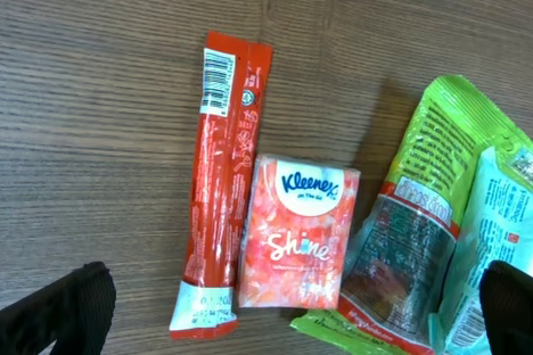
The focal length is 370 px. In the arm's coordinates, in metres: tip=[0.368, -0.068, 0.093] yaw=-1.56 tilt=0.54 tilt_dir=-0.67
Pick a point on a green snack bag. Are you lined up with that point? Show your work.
Green snack bag: pixel (403, 242)
Where the gripper would land: (231, 210)
Error right in the image: about 0.094 m
Error up in the image: about -0.023 m
Image right, in the arm's axes = (cos(yaw), sin(yaw)) = (cos(-1.56), sin(-1.56)) = (0.011, -1.000)
Image up, in the arm's axes = (-sin(yaw), cos(yaw)) = (1.000, 0.011)
Move = error right * image right + error up * image up = 0.094 * (0.011, -1.000) + (-0.023) * (1.000, 0.011) = (-0.022, -0.094) m
New position = tip + move = (0.368, -0.068) + (-0.022, -0.094) = (0.346, -0.162) m
Distance to move = sqrt((-0.022)^2 + (-0.094)^2) = 0.097 m
Lined up (within 0.02 m)? 0.097 >= 0.02, so no
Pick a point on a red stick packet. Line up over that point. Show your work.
Red stick packet: pixel (236, 63)
Where the gripper would land: (231, 210)
Error right in the image: about 0.004 m
Error up in the image: about 0.073 m
Image right, in the arm's axes = (cos(yaw), sin(yaw)) = (cos(-1.56), sin(-1.56)) = (0.011, -1.000)
Image up, in the arm's axes = (-sin(yaw), cos(yaw)) = (1.000, 0.011)
Move = error right * image right + error up * image up = 0.004 * (0.011, -1.000) + 0.073 * (1.000, 0.011) = (0.073, -0.003) m
New position = tip + move = (0.368, -0.068) + (0.073, -0.003) = (0.441, -0.071) m
Distance to move = sqrt(0.073^2 + (-0.003)^2) = 0.073 m
Lined up already (within 0.02 m)? 0.073 >= 0.02, so no
